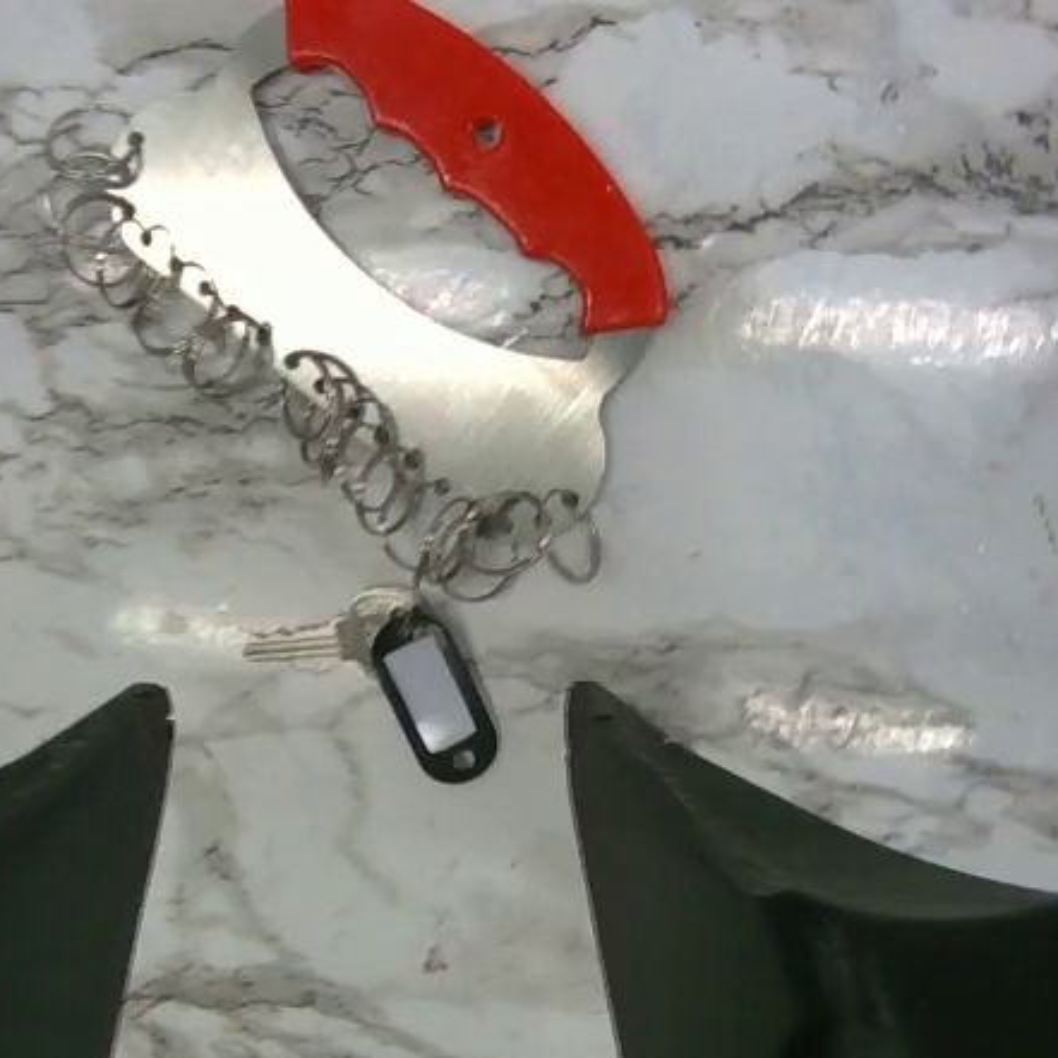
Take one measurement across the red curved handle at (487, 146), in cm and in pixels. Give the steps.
Real span ≈ 2.8 cm
Edge pixels: (449, 188), (537, 92)
Span in pixels = √((537 − 449)² + (188 − 92)²) = 130 px
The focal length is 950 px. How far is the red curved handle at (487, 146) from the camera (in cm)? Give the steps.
Distance from the camera = focal length × real span ÷ span in pixels = 950 × 2.8 ÷ 130 = 20.5 cm
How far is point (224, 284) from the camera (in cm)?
24.3
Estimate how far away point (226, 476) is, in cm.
25.5
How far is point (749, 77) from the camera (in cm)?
20.5
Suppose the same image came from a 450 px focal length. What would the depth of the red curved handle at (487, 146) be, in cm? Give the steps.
Distance from the camera = focal length × real span ÷ span in pixels = 450 × 2.8 ÷ 130 = 9.7 cm
